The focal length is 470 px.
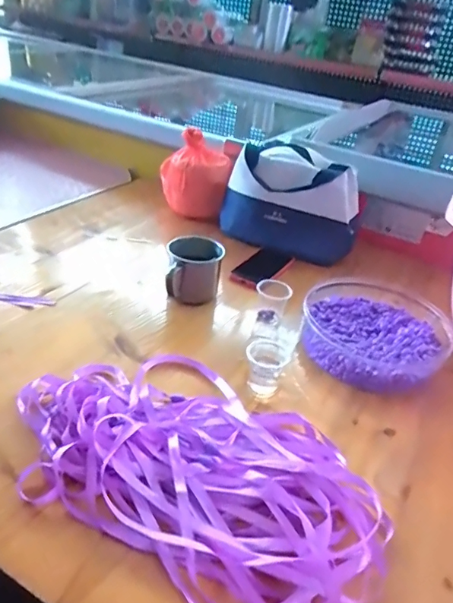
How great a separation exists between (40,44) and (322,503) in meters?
2.66

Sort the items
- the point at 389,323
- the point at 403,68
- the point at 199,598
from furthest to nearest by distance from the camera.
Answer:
the point at 403,68, the point at 389,323, the point at 199,598

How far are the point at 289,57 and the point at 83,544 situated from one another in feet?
8.04

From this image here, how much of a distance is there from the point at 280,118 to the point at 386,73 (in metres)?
0.53

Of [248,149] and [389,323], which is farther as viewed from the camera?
[248,149]

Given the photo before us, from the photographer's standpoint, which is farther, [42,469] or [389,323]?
[389,323]

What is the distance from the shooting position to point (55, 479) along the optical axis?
426 mm

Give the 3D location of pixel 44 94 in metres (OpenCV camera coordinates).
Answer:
(-0.511, -0.581, 1.321)

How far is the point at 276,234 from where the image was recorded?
2.872 ft

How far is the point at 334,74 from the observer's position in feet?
7.64

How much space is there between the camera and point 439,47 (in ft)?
7.02

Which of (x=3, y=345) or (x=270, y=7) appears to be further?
(x=270, y=7)

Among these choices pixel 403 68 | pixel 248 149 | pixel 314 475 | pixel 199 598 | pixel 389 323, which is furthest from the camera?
pixel 403 68

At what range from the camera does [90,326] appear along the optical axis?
62.5 cm

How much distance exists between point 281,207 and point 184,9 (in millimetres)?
2066

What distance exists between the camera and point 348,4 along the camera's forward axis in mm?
2188

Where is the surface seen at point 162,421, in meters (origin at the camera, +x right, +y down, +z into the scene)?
(-0.065, 0.122, 0.479)

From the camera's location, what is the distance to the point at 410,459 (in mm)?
510

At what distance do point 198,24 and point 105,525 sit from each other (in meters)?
2.66

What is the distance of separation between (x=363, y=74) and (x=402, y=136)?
355 millimetres

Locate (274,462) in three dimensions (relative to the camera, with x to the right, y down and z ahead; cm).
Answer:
(4.5, 14.9, 43.5)

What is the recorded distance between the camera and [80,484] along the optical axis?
0.43 meters

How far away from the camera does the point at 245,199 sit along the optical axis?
2.897 feet
